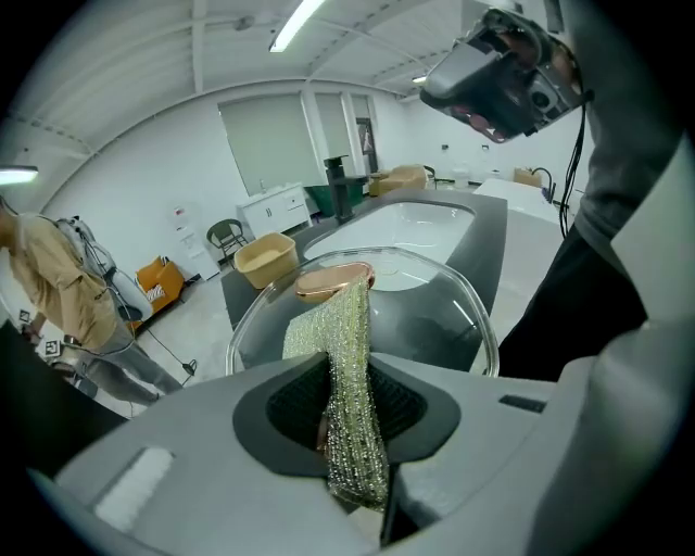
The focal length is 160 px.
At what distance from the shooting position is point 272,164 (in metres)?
2.464

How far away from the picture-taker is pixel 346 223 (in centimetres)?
46.8

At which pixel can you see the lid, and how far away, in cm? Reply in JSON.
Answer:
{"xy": [434, 327], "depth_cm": 16.2}

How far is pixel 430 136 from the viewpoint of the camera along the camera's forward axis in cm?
335.0

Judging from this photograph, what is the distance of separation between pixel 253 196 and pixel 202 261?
135.4 cm

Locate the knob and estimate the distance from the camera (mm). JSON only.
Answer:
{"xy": [335, 279], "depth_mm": 140}

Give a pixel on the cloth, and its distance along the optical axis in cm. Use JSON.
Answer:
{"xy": [350, 370], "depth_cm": 8.2}

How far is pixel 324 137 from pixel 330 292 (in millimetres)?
3896

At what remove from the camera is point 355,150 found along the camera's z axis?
11.071ft

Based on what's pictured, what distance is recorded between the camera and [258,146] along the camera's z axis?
218.7 cm

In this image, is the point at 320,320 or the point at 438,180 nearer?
the point at 320,320

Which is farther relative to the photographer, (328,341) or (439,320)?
(439,320)

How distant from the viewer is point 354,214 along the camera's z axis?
1.661 feet

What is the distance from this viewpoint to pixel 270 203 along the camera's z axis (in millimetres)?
2262

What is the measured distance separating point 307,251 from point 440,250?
34.9 cm

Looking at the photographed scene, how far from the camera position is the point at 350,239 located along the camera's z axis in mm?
455

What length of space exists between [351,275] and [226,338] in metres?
1.585

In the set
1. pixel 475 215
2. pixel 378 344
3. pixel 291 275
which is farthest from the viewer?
pixel 475 215

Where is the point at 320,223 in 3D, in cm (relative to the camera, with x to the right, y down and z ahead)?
(-7.5, -16.8, 50.7)

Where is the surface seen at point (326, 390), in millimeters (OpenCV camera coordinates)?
(-11, 68, 85)
